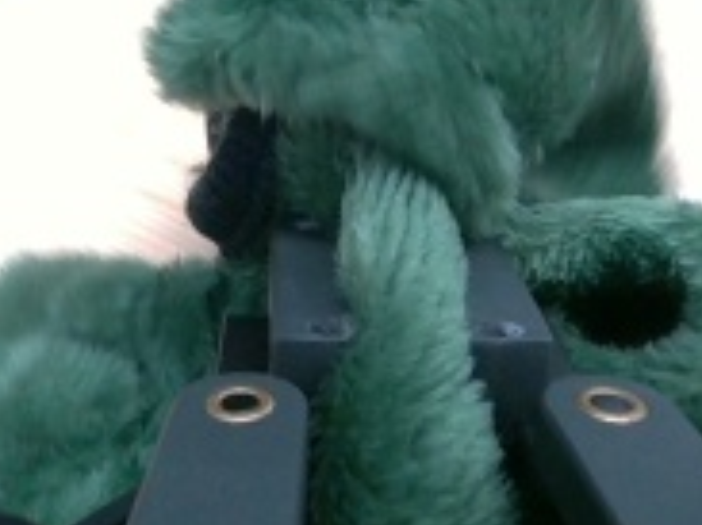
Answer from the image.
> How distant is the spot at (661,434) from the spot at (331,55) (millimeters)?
Somewhere around 53 mm.
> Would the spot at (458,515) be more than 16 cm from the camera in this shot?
no
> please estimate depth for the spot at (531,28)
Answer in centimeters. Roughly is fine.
It's roughly 10 cm from the lens.
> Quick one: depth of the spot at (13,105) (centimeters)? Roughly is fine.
The depth is 23 cm.
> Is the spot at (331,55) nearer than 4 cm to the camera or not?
no
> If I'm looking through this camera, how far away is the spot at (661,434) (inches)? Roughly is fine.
Its depth is about 3 in.
